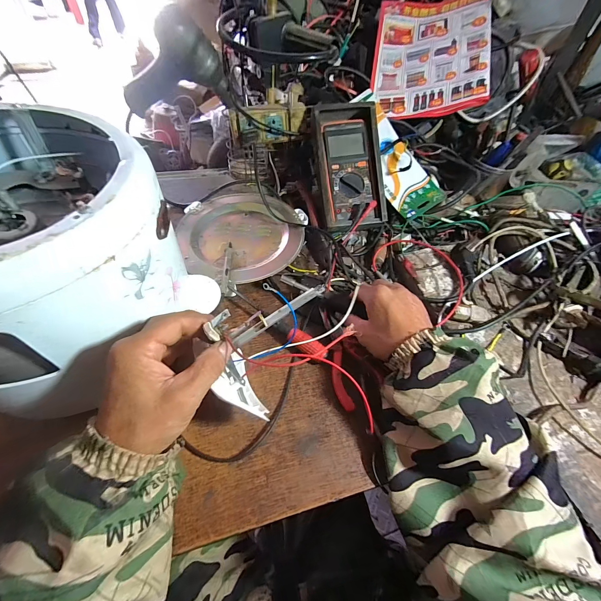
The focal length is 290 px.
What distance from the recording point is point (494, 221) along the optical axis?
477 mm

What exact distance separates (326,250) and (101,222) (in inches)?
12.57

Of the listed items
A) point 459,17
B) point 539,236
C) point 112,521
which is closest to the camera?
point 112,521

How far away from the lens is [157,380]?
8.46 inches

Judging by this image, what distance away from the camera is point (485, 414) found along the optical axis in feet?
0.871

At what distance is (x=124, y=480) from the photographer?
0.196 metres

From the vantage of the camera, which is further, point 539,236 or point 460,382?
point 539,236

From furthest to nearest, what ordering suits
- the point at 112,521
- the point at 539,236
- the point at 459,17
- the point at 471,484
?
the point at 459,17, the point at 539,236, the point at 471,484, the point at 112,521

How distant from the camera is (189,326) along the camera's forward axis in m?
0.250

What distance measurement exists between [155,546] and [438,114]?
0.716 m

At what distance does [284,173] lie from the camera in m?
0.608

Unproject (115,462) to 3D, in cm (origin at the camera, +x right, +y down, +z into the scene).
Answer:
(-12.6, 11.0, 19.4)

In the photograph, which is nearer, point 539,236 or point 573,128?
point 539,236

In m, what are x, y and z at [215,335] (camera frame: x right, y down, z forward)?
(-0.075, 0.031, 0.254)

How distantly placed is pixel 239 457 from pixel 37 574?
0.162 meters

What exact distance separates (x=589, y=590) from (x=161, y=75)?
2.459 ft

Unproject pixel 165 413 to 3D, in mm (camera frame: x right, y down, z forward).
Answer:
(-99, 83, 209)

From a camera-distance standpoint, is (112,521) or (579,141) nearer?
(112,521)

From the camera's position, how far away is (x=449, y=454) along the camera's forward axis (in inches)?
10.25

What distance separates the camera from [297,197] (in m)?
0.555

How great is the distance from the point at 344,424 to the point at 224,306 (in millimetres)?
223

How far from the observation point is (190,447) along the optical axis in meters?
0.299

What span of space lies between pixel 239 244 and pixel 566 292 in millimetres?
470
